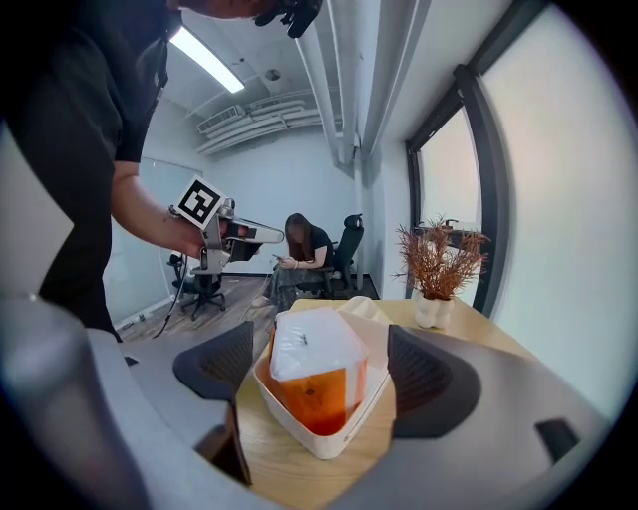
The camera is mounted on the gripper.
Give an estimate of the distance between the pack near 311,352 and the spot at 267,206.
A) 4.23 metres B) 2.89 metres
Answer: B
I'm wondering how far the spot at 308,270 is from the spot at 319,281.
A) 0.16 metres B) 0.09 metres
Answer: A
The spot at 258,203 vs the pack near 311,352: how much deeper into the scene is the first?
A) 2.57 metres B) 3.65 metres
Answer: A
Distance of the spot at 351,182 relative to the spot at 258,203?
A) 1.73 metres B) 6.14 metres C) 0.92 metres D) 3.26 metres
Answer: A
The spot at 267,206 is how far from the camera?
A) 4.38 metres B) 2.65 metres C) 11.93 metres D) 7.23 metres
Answer: B
